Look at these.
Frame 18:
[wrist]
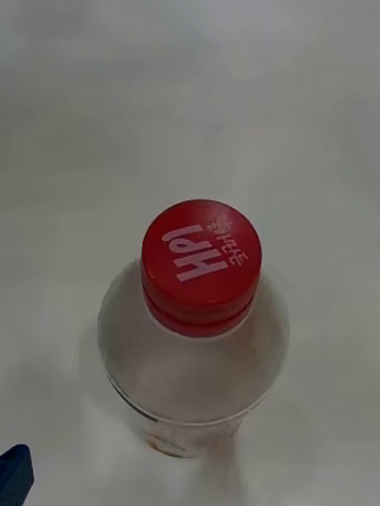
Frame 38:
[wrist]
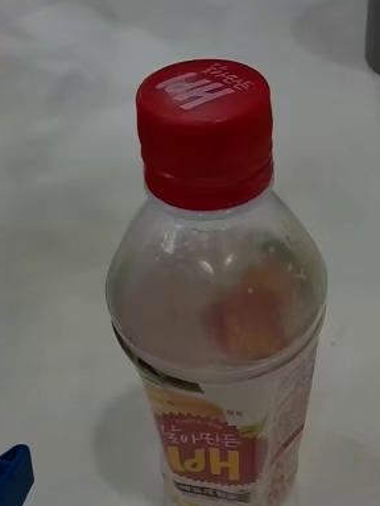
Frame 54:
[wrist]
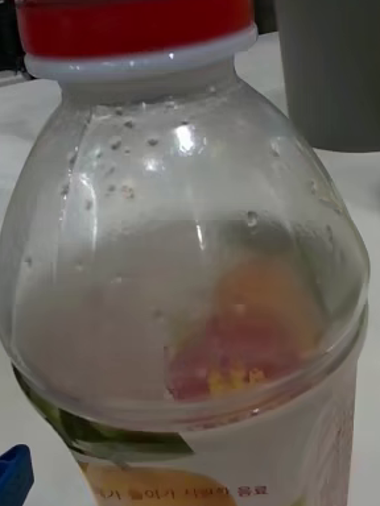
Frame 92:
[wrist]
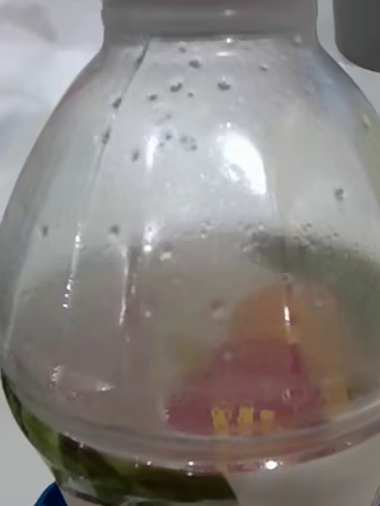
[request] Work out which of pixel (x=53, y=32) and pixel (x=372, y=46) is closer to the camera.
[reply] Pixel (x=372, y=46) is nearer the lens.
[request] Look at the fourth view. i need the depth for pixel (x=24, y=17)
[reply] 69.4cm.
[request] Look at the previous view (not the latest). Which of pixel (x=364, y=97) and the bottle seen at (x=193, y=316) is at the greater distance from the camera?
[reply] Pixel (x=364, y=97) is deeper.
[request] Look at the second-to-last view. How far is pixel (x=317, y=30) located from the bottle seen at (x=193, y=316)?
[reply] It's about 46.7cm.
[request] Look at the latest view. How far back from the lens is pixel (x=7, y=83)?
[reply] Estimated at 57.9cm.
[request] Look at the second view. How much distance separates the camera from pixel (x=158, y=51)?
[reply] It's 63.6cm away.
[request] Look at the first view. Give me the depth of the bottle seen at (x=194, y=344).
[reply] About 14.7cm.
